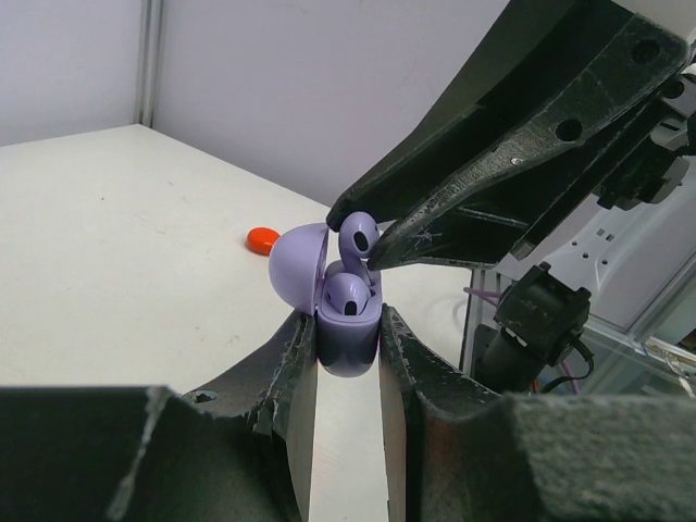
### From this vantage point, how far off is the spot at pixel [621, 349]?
71.5 cm.

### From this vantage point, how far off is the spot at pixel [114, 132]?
76.3 cm.

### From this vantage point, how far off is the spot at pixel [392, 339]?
11.0 cm.

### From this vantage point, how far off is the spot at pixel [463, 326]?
59.1 cm.

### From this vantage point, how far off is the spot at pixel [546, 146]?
14.0 cm.

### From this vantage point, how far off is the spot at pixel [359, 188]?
13.9 cm.

